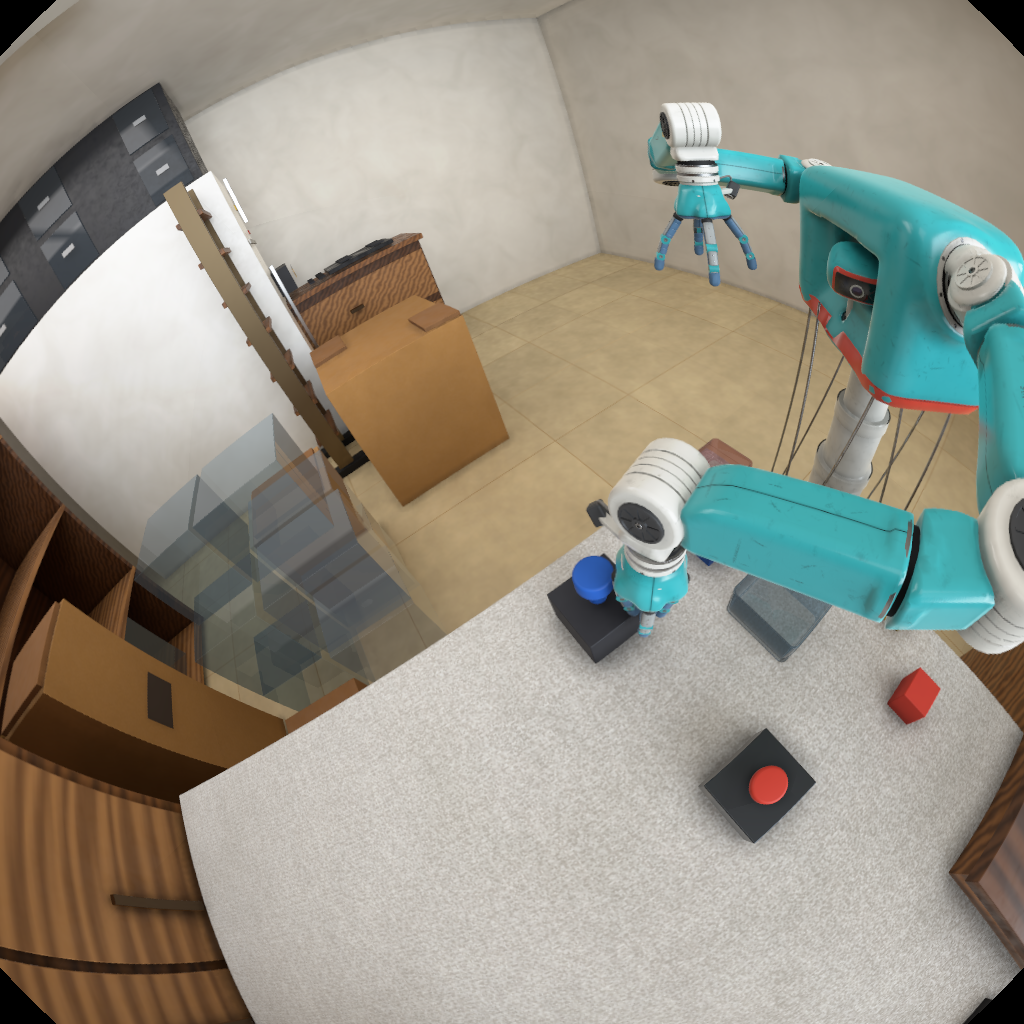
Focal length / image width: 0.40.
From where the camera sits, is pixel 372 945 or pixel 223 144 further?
pixel 223 144

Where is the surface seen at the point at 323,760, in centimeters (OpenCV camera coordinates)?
(-30.2, 39.8, 53.1)

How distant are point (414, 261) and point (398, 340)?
1350mm

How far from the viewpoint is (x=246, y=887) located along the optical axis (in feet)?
1.267

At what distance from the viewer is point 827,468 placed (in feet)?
2.322

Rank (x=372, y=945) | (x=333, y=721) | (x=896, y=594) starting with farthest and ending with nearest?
1. (x=333, y=721)
2. (x=372, y=945)
3. (x=896, y=594)

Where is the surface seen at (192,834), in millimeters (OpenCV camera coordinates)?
(-628, 634, 455)

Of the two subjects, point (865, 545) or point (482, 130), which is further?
point (482, 130)

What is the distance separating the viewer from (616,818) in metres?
0.396

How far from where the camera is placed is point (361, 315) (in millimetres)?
2518

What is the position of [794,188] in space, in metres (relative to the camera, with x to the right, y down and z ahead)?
(0.548, -0.628, 0.490)

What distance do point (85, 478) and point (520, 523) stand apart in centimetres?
277.4

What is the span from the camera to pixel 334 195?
2.279 m

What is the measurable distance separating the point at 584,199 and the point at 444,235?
5.067 ft

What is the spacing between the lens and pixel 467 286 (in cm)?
332.9

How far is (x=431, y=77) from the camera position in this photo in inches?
75.47

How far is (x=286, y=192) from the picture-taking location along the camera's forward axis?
6.801 feet

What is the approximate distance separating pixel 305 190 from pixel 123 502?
255.8 cm

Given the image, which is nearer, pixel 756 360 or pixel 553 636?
pixel 553 636

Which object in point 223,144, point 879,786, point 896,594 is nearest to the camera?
point 896,594

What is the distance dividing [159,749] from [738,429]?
8.356 feet

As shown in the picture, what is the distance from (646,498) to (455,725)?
0.437 m

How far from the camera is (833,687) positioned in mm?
400
